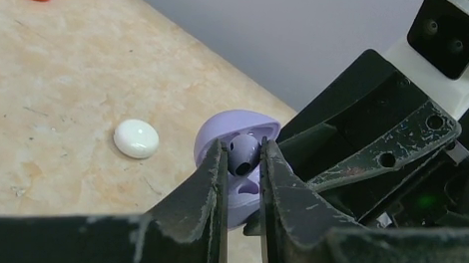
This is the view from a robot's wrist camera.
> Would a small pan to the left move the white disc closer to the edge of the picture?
no
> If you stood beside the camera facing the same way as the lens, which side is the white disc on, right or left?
left
